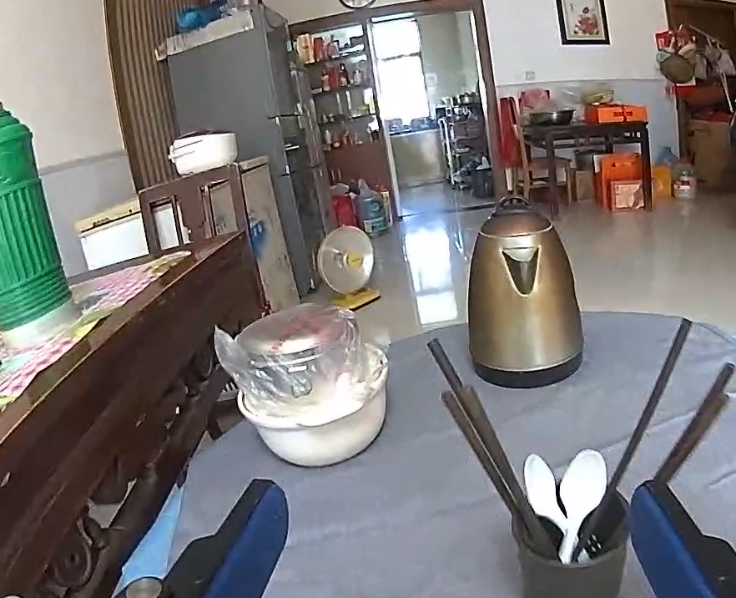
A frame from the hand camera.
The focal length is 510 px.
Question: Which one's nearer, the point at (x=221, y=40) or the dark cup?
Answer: The dark cup

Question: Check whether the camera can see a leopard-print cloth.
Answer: No

